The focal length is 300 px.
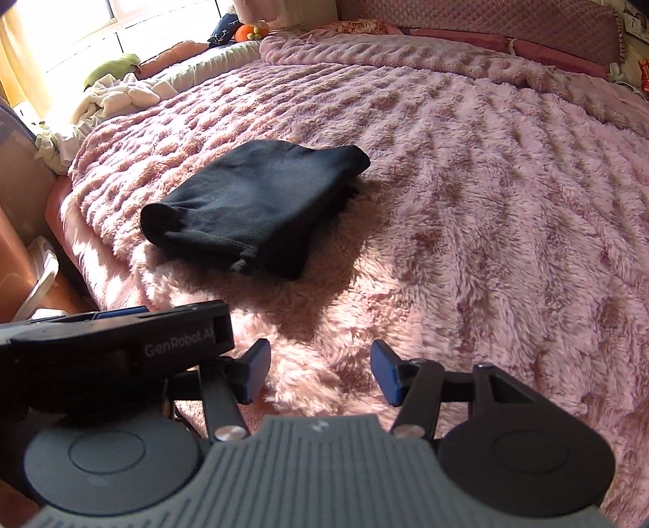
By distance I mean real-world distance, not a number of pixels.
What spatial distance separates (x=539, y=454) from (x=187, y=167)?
0.627 m

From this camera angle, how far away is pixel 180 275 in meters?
0.313

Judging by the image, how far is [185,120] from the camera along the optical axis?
712 mm

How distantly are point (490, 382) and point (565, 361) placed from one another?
179 millimetres

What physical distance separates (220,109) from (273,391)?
2.440 ft

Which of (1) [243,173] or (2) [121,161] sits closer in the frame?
(1) [243,173]

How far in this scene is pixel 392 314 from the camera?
0.833 feet

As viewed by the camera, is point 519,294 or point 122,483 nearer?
point 122,483

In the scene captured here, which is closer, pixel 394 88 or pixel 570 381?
pixel 570 381

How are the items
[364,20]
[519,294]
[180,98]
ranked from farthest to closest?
[364,20], [180,98], [519,294]

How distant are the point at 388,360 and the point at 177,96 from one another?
127.0 centimetres

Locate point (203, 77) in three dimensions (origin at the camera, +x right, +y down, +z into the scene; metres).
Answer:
(-0.546, -0.899, 1.113)

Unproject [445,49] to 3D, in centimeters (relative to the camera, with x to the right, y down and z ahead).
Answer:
(40.1, -72.8, 73.1)

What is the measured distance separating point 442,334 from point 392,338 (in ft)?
0.136

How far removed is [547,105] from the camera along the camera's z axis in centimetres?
48.1

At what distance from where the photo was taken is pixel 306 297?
285 mm

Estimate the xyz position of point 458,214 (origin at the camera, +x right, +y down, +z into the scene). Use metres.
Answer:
(0.150, -0.064, 0.306)

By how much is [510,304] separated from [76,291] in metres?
1.185

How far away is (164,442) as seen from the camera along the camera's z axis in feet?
0.162

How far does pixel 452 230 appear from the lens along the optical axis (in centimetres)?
29.3

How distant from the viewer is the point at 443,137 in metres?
0.421

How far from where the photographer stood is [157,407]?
63mm

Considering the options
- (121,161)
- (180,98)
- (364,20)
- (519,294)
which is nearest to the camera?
(519,294)
